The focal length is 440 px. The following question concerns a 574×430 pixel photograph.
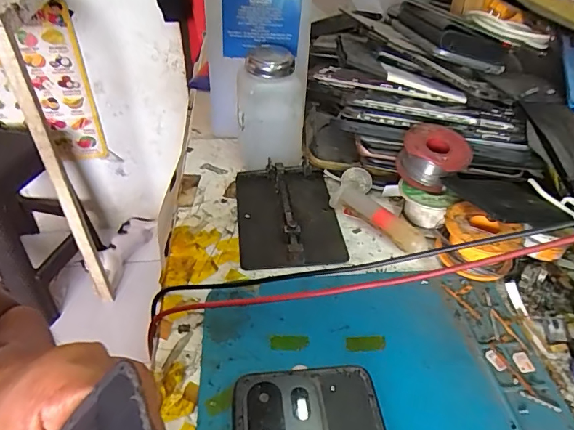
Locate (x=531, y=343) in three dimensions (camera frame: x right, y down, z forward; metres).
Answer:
(0.150, 0.079, 0.271)

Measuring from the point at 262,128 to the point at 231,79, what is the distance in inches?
3.53

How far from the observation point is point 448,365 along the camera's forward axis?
0.849 ft

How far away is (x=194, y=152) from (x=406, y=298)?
0.254m

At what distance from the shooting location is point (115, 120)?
148.2 centimetres

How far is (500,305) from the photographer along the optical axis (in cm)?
29.4

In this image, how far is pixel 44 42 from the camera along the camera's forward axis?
4.254 ft

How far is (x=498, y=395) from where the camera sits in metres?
0.245

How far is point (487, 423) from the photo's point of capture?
234 mm

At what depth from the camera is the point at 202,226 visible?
35.2cm

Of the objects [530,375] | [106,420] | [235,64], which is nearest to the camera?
[106,420]

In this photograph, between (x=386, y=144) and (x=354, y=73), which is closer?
(x=386, y=144)

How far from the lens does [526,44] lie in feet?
1.241

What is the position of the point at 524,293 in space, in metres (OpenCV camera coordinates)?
(0.161, 0.053, 0.300)

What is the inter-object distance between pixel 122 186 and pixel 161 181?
0.479 feet

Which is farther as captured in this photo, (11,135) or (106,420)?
(11,135)

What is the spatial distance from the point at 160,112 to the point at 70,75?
0.285 m

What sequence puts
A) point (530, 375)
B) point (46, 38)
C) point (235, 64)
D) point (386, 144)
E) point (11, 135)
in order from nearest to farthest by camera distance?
1. point (530, 375)
2. point (386, 144)
3. point (235, 64)
4. point (46, 38)
5. point (11, 135)

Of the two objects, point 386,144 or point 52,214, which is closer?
point 386,144

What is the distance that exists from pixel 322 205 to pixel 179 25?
1.160m

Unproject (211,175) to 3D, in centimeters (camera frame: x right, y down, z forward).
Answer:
(-7.1, -3.7, 41.0)

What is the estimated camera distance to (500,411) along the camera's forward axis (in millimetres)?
238

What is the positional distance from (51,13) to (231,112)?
109.1 centimetres
